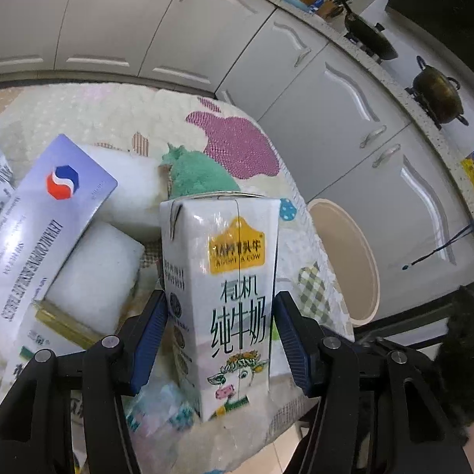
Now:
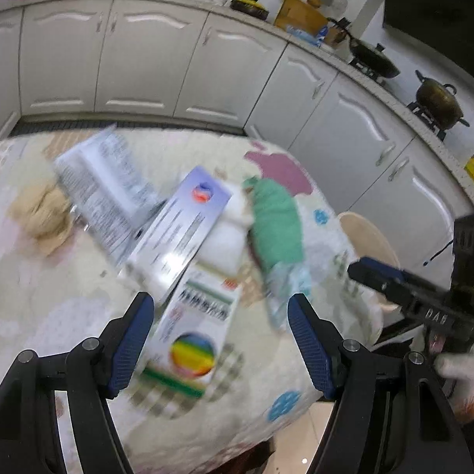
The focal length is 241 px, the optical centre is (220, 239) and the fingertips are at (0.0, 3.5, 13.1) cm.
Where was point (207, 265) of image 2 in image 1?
[58, 312]
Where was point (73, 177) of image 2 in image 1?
out of view
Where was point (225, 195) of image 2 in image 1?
[104, 182]
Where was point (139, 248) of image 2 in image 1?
out of view
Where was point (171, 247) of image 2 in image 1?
[10, 280]
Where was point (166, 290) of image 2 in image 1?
[11, 346]
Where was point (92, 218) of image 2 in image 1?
out of view
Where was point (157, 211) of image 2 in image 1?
out of view
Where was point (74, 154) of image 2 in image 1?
out of view
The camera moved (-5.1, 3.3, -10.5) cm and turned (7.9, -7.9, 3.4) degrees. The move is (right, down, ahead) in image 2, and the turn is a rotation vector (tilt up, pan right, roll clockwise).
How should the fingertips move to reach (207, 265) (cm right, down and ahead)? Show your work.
In image 1: (58, 312)
Lens distortion: too large to triangulate
Estimated depth ~ 20.6 cm
Right of the camera = (x - centre x) * depth / focal length = (207 - 220) * 20.6 / 241 = -1.1 cm
Down from the camera = (y - centre y) * depth / focal length = (265 - 239) * 20.6 / 241 = 2.2 cm
From the fingertips = (right, down, depth) - fingertips = (-1.1, 2.2, 20.6) - (0.0, 3.5, 13.1) = (-1.1, -1.3, 7.5) cm
Would closing now pinch that exact spot? no
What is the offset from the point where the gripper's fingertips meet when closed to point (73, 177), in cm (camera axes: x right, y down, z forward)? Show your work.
In image 1: out of view, so can't triangulate
Estimated depth ~ 18.5 cm
Right of the camera ~ -13.3 cm
Down from the camera ~ -5.7 cm
From the fingertips = (right, down, depth) - fingertips = (-13.3, -5.7, 18.5) - (0.0, 3.5, 13.1) = (-13.3, -9.2, 5.4) cm
Would closing now pinch that exact spot? no
